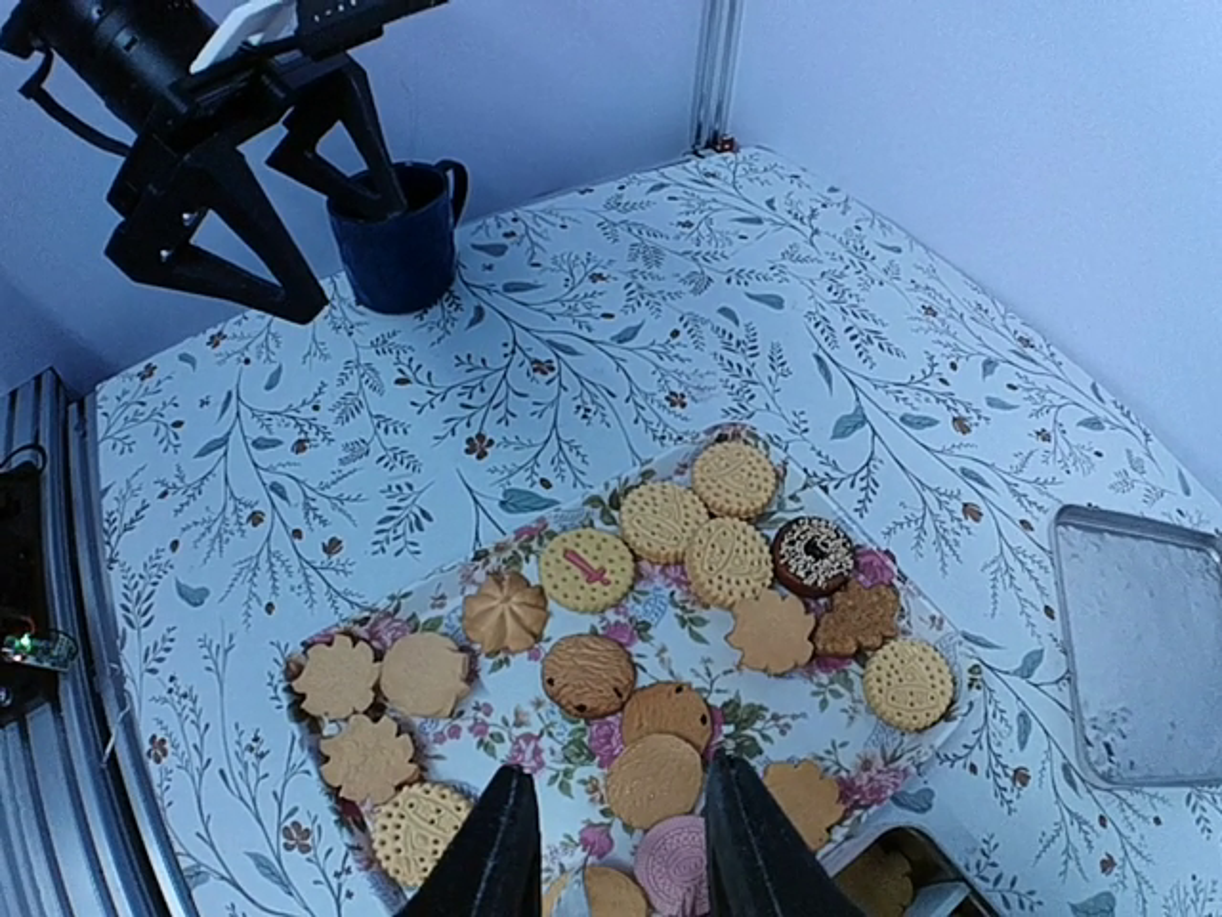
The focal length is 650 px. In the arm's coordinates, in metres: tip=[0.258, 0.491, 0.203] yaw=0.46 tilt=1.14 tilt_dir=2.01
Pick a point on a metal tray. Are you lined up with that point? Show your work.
Metal tray: at (1138, 581)
Where the gripper would land if lowered vertically: (612, 865)
Error right in the picture ~ 0.345 m
Error up in the picture ~ 0.118 m
Picture right, in the arm's axes = (cos(yaw), sin(yaw)) = (cos(0.46), sin(0.46)) = (0.896, 0.444)
Picture up, in the arm's axes = (-sin(yaw), cos(yaw)) = (-0.444, 0.896)
Move = error right * picture right + error up * picture up = 0.345 * (0.896, 0.444) + 0.118 * (-0.444, 0.896) = (0.257, 0.259) m
New position = tip + move = (0.258, 0.491) + (0.257, 0.259) = (0.515, 0.750) m
Distance to move = sqrt(0.257**2 + 0.259**2) = 0.365 m
Lined up (within 0.02 m)? 0.365 >= 0.02, so no
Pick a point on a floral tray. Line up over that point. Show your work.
Floral tray: at (812, 711)
Where the gripper would land if lowered vertically: (612, 865)
Error right in the picture ~ 0.095 m
Error up in the picture ~ 0.067 m
Picture right, in the arm's axes = (cos(yaw), sin(yaw)) = (cos(0.46), sin(0.46)) = (0.896, 0.444)
Picture up, in the arm's axes = (-sin(yaw), cos(yaw)) = (-0.444, 0.896)
Move = error right * picture right + error up * picture up = 0.095 * (0.896, 0.444) + 0.067 * (-0.444, 0.896) = (0.055, 0.102) m
New position = tip + move = (0.258, 0.491) + (0.055, 0.102) = (0.313, 0.593) m
Distance to move = sqrt(0.055**2 + 0.102**2) = 0.116 m
Lined up to begin with (within 0.02 m)? 0.116 >= 0.02, so no
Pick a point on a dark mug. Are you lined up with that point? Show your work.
Dark mug: at (401, 258)
Where the gripper would land if lowered vertically: (612, 865)
Error right in the picture ~ -0.138 m
Error up in the picture ~ 0.352 m
Picture right, in the arm's axes = (cos(yaw), sin(yaw)) = (cos(0.46), sin(0.46)) = (0.896, 0.444)
Picture up, in the arm's axes = (-sin(yaw), cos(yaw)) = (-0.444, 0.896)
Move = error right * picture right + error up * picture up = -0.138 * (0.896, 0.444) + 0.352 * (-0.444, 0.896) = (-0.280, 0.254) m
New position = tip + move = (0.258, 0.491) + (-0.280, 0.254) = (-0.022, 0.745) m
Distance to move = sqrt((-0.280)**2 + 0.254**2) = 0.378 m
Lined up (within 0.02 m)? 0.378 >= 0.02, so no
